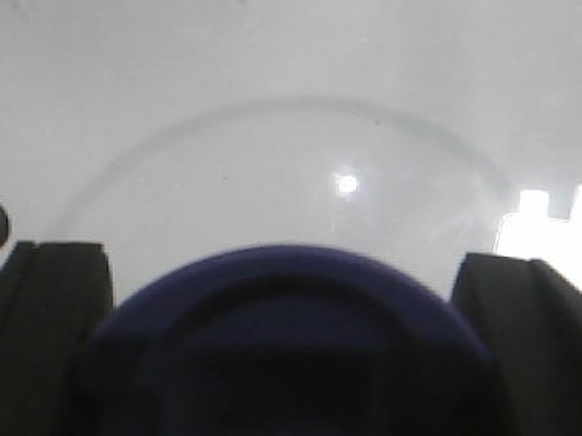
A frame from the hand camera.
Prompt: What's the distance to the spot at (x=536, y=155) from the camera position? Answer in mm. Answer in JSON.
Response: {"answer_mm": 232}

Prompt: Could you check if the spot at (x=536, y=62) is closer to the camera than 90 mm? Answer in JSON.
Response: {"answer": false}

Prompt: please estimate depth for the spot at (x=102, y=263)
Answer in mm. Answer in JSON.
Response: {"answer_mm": 110}

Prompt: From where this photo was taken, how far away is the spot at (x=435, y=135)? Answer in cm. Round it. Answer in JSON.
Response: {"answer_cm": 23}

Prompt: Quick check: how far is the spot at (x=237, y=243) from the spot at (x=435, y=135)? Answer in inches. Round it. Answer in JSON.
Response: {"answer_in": 3}

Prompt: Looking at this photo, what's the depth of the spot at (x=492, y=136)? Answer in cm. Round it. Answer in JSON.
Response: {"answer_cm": 23}

